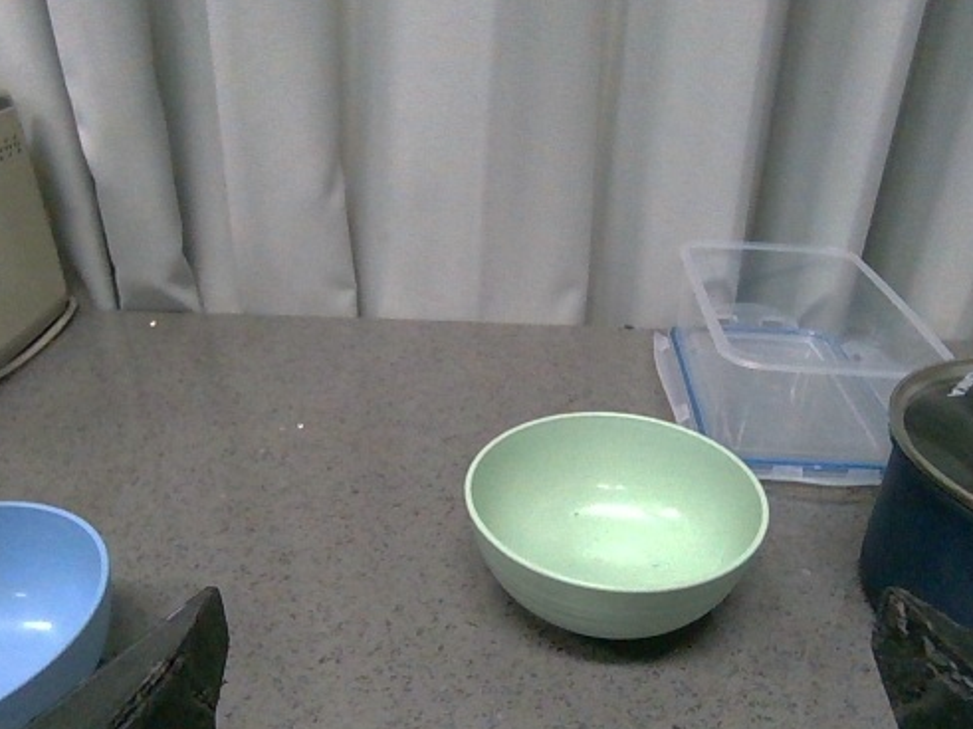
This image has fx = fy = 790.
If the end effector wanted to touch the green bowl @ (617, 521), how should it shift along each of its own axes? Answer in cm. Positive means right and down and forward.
(+6.8, +17.8, +25.9)
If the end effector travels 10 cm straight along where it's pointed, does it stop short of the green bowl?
Yes.
